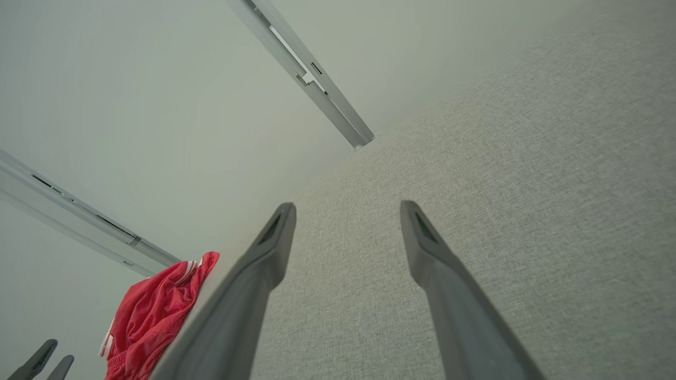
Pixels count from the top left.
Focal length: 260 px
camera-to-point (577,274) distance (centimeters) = 14.8
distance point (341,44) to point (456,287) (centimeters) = 68.0
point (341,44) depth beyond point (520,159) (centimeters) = 41.3
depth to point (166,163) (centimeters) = 88.2
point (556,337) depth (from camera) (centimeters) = 13.8
